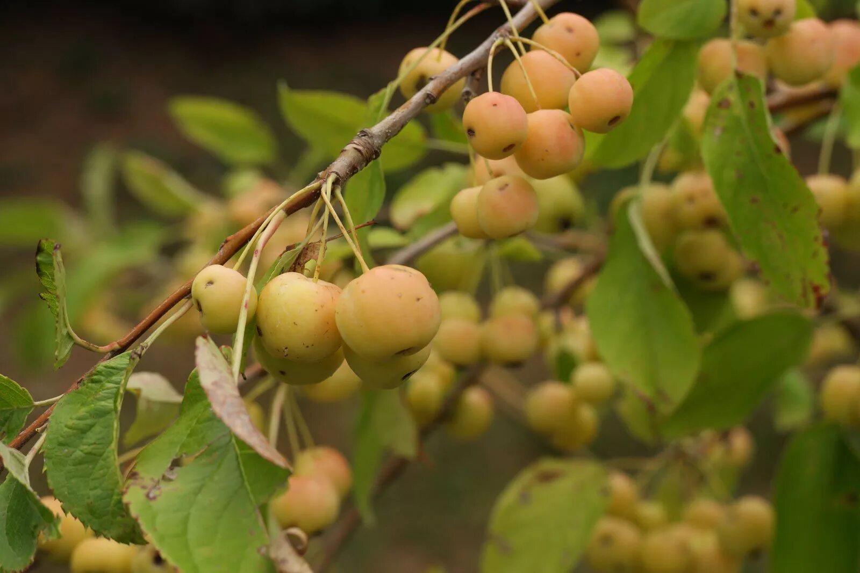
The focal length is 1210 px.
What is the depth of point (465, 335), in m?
0.414
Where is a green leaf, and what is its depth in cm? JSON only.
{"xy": [764, 193], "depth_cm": 31.6}
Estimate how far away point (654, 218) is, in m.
0.395
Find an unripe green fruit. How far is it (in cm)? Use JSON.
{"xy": [388, 313], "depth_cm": 24.8}
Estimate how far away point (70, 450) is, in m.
0.254
